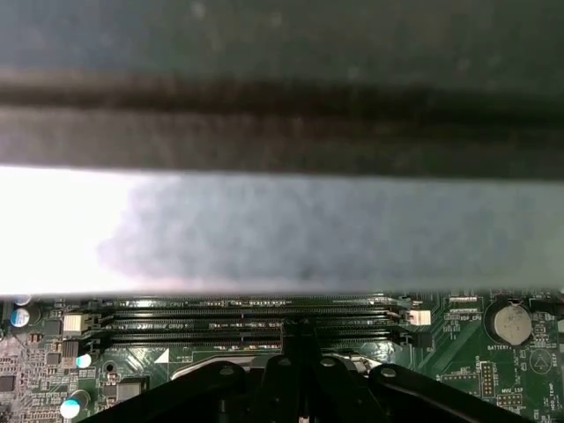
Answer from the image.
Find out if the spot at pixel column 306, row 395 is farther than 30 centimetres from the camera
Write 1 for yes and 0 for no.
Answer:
0
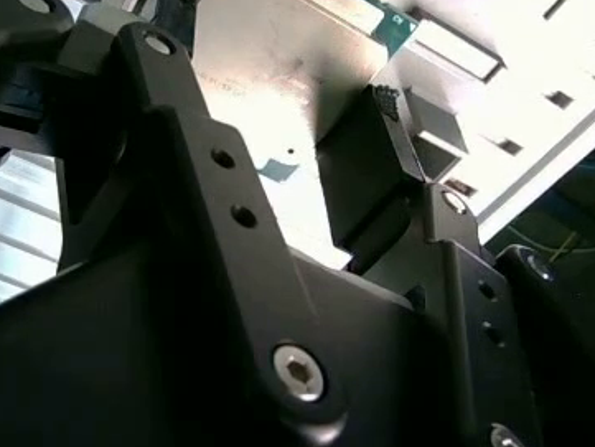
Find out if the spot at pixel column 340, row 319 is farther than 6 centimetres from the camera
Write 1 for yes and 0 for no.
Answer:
1
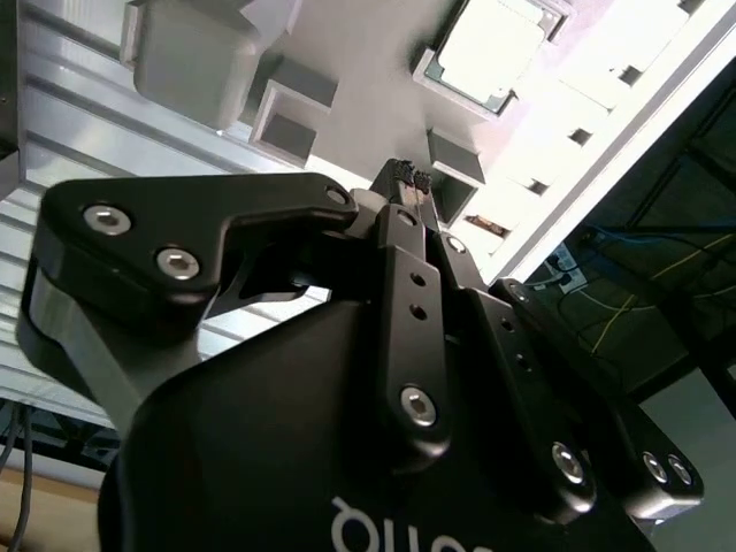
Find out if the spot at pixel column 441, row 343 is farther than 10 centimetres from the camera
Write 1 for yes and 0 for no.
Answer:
0
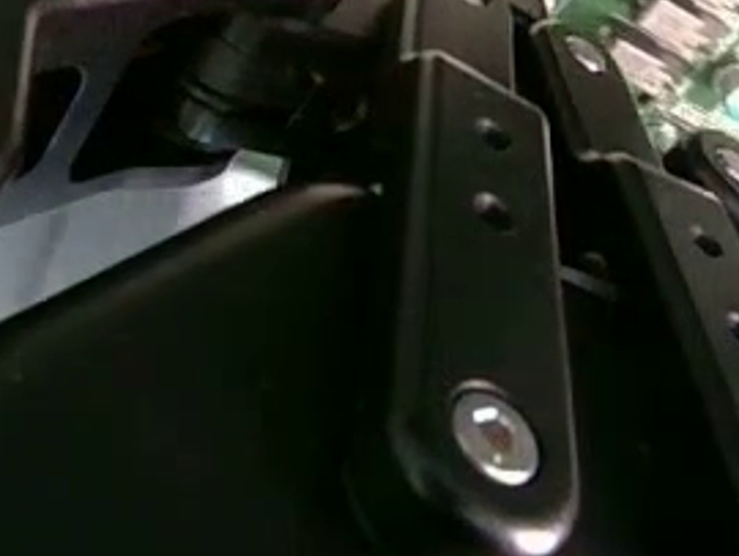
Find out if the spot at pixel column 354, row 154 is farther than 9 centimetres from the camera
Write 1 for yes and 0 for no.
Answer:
1
